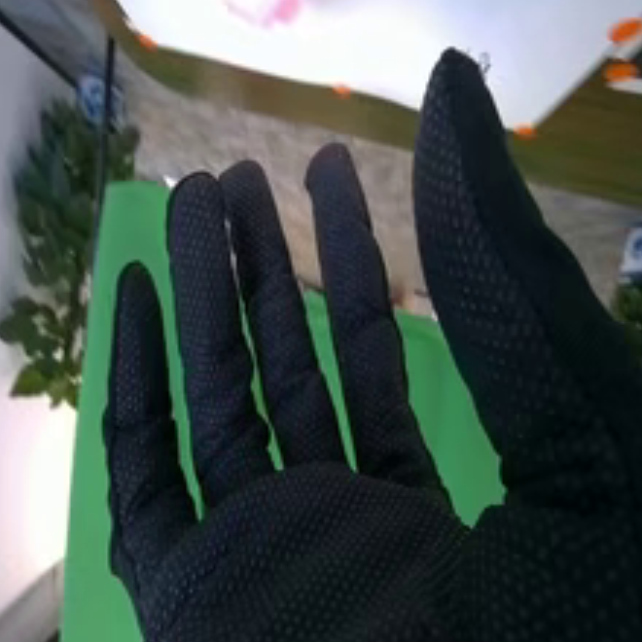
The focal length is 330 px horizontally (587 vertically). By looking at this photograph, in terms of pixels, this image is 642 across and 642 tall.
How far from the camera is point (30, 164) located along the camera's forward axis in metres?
2.36

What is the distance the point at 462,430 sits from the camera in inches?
31.54

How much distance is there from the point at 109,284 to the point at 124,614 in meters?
0.45

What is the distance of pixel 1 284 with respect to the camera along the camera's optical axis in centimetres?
224.8

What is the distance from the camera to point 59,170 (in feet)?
7.79

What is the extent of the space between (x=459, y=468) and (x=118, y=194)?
0.87 meters

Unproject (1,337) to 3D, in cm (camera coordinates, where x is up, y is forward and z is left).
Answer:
(-6.1, 224.9, 217.7)

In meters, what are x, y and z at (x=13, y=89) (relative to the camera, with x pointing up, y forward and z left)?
(0.892, 2.256, 2.105)

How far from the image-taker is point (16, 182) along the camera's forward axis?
7.528ft

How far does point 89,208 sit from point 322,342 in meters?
2.40

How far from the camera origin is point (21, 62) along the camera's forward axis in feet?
7.55

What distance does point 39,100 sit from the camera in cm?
240.8

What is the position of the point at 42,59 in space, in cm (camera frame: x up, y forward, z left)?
(107.7, 241.2, 204.3)

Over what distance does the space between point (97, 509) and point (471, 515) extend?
35.50 inches

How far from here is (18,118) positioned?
7.532ft

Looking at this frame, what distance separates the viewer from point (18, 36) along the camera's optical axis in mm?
2259

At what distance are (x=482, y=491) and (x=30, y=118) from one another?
3106 millimetres
